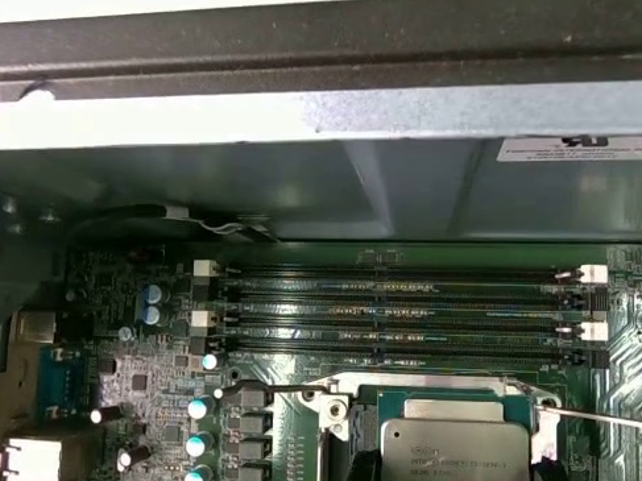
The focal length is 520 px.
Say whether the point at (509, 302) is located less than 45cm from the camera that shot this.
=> yep
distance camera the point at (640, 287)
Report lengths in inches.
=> 7.5in from the camera.
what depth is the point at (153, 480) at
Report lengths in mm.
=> Looks like 219mm.
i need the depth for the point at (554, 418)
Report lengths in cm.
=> I'd say 17.8cm.
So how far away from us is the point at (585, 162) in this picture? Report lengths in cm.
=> Around 10.8cm.
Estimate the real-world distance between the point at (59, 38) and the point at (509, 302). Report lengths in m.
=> That's roughly 0.172m.
